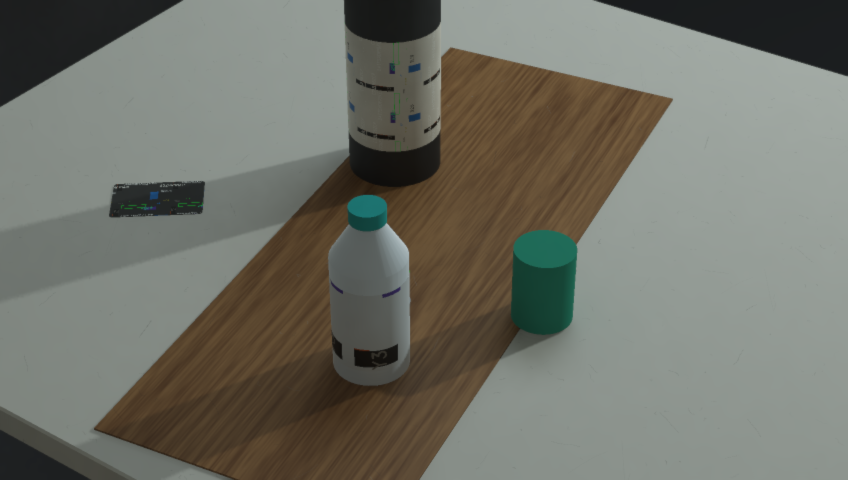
Input: Which object, the bottle near (369, 297) or the card near (157, 199), has more distance to the camera?
Output: card
Input: I'd like to know the distance between the card near (157, 199) and the cylinder near (543, 282). Answer in meters. Just the number.
Output: 0.40
Input: Is the camera more than 2 m away from the cylinder near (543, 282)? Return a boolean.
Output: false
Input: The spot at pixel (403, 96) is how far from the camera? Answer in meters. Just the number.
Output: 1.42
Input: Of the spot at pixel (386, 71) and the spot at pixel (332, 279), is the latter farther from the camera? Return a boolean.
Output: false
Input: What's the depth to the spot at pixel (158, 193)? Answer in meters. Just the number.
Output: 1.47
Input: I'd like the distance from the camera to the spot at pixel (119, 156). Answer in meters. Just the number.
Output: 1.53
Input: Find the distance between the spot at pixel (327, 290) and the camera. Answer in meters. Just the number.
Output: 1.35
